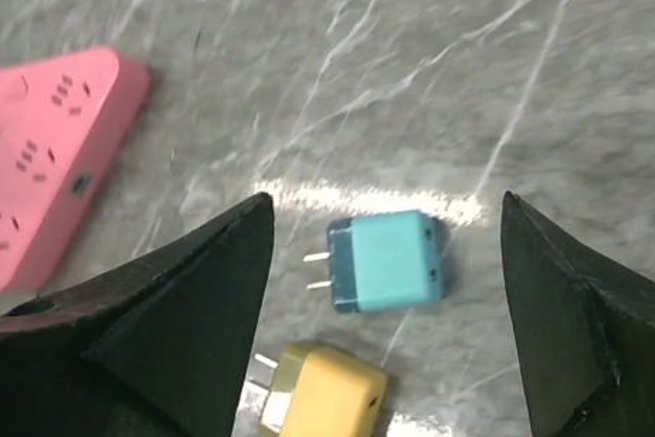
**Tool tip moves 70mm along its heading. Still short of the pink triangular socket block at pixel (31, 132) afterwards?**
yes

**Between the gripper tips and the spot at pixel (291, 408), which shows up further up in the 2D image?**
In the 2D image, the gripper tips appear further up.

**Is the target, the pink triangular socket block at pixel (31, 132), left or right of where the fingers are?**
From what I can see, left.

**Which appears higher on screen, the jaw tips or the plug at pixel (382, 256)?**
In the frame, the jaw tips appear higher than the plug at pixel (382, 256).

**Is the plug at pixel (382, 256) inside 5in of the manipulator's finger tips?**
yes

